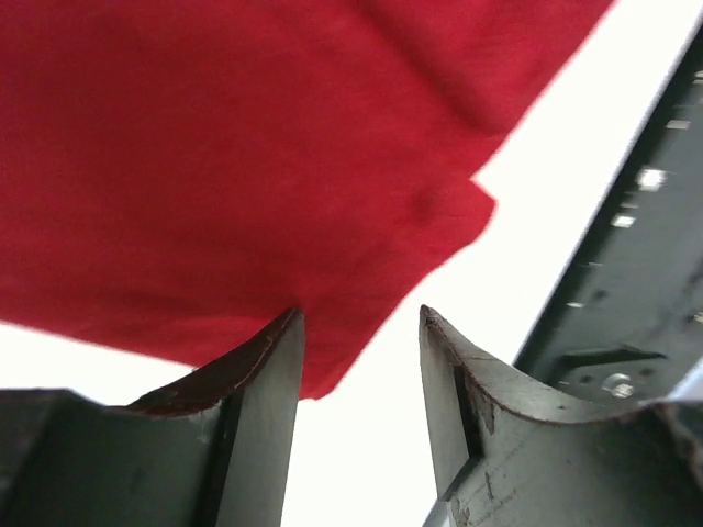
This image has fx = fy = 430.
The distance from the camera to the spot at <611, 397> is 242 millimetres.
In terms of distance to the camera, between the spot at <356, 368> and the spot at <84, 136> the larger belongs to the spot at <356, 368>.
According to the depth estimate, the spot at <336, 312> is 160 millimetres from the camera.
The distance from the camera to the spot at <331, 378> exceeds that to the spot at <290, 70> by 72 millimetres.
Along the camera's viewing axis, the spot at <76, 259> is 121 millimetres out.
